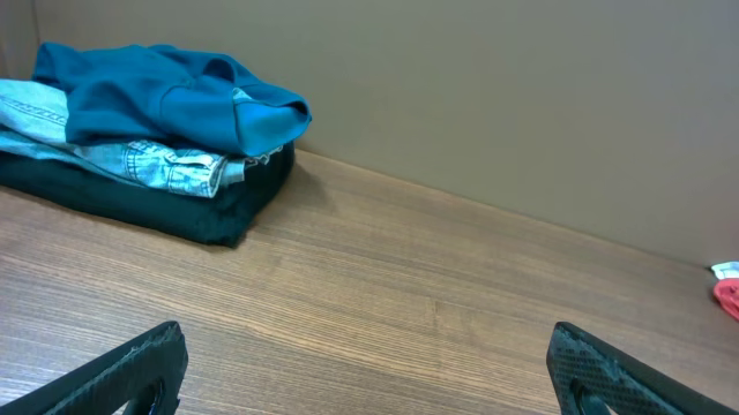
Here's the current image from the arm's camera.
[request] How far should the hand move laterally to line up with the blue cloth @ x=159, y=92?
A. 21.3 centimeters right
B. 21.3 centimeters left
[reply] B.
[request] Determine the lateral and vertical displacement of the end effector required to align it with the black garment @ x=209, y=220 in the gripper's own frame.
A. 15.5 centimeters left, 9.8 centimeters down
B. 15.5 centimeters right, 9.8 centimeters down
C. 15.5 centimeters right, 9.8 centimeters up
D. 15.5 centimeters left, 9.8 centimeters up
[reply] A.
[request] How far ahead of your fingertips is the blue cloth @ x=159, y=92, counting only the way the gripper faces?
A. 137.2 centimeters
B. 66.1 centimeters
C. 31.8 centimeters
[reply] C.
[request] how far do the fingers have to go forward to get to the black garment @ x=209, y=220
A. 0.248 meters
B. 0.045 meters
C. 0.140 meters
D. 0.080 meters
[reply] A.
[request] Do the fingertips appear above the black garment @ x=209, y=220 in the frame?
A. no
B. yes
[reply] A.
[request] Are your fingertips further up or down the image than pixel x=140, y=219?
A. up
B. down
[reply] B.
